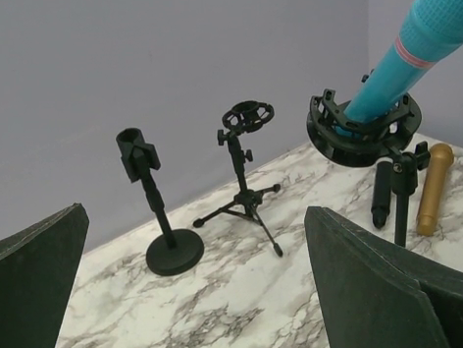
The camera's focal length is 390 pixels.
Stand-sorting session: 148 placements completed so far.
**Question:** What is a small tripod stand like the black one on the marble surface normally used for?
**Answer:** It is normally used to hold something, such as a microphone, steady and upright.

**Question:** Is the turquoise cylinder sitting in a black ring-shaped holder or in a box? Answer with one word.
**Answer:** Holder

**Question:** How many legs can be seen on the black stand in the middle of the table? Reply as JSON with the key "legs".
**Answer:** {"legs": 3}

**Question:** Looking at the image, how far left or right of the fingertips is the turquoise microphone located at x=437, y=22?
**Answer:** Right by 150 mm

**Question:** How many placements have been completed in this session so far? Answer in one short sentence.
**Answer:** So far, 148 placements have been completed.

